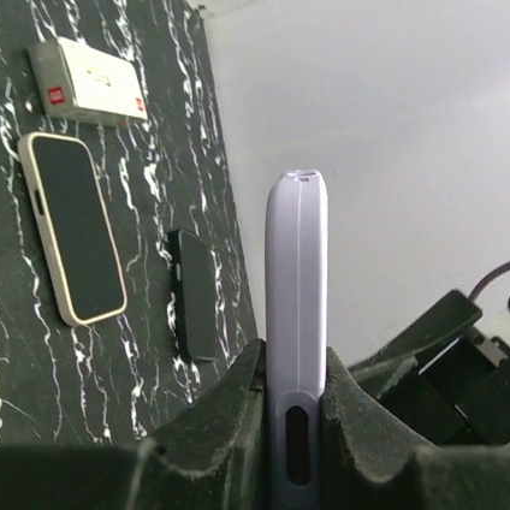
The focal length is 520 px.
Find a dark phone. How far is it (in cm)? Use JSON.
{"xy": [191, 253], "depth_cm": 60.4}
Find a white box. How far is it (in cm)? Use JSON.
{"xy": [88, 84], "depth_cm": 42.6}
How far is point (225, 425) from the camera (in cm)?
8.7
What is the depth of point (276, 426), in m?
0.101
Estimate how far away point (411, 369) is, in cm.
28.6
